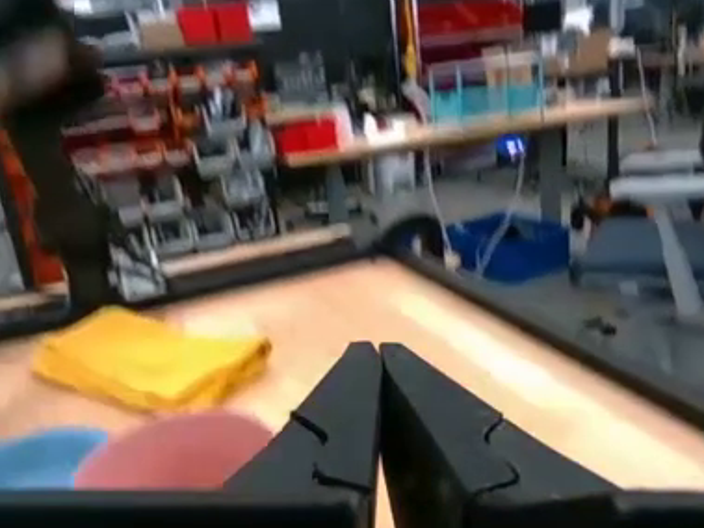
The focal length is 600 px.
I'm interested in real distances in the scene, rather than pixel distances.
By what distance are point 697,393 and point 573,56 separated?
391.5 cm

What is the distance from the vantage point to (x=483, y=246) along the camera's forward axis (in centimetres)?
280.1

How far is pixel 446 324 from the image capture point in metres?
0.572

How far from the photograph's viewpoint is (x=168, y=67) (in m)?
2.056

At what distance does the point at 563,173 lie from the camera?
3.217 metres

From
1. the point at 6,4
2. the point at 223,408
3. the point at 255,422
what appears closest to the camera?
the point at 6,4

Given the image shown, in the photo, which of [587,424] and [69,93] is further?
[587,424]

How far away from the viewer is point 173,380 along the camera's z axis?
480mm

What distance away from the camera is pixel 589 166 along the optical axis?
13.141 feet

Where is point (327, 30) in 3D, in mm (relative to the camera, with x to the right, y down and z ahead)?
(-165, -1529, 3936)

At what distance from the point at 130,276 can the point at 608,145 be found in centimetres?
384.6

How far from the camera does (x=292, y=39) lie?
388.0cm

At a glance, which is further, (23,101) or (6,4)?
(23,101)

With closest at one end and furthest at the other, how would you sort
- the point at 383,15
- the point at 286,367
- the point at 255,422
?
the point at 255,422 → the point at 286,367 → the point at 383,15

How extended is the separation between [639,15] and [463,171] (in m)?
2.080

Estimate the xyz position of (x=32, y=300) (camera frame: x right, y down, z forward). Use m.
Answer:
(-0.381, 0.043, 0.691)

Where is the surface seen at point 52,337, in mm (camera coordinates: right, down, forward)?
(-300, 74, 582)

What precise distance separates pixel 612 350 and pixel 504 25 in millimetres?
3772

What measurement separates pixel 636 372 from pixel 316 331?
0.909 ft

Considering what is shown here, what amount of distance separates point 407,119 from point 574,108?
834 mm

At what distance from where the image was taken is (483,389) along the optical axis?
1.505 feet

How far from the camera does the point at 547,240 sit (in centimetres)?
278.6

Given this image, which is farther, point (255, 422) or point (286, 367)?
point (286, 367)
